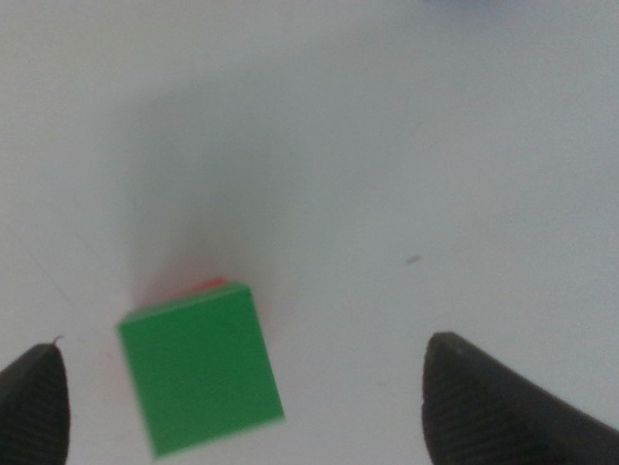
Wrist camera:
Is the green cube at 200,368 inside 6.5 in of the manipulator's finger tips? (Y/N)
Y
